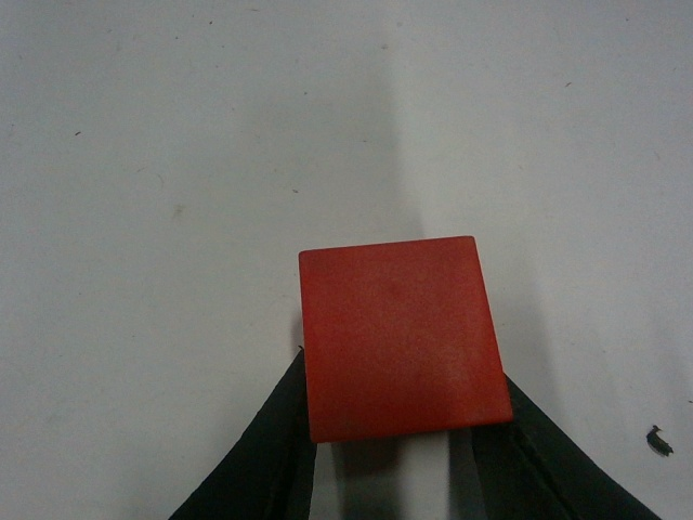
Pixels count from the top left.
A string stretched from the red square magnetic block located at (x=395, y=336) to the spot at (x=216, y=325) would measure 58 mm.
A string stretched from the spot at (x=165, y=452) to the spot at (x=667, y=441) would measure 121 mm.
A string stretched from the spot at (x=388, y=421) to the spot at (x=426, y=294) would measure 24 mm.
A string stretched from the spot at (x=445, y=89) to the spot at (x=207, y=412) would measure 122 mm.
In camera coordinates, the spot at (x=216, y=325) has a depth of 115 mm.
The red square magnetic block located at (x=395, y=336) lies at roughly 78 mm from the camera.
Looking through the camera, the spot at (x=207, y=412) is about 107 mm away.
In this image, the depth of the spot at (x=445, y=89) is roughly 145 mm.
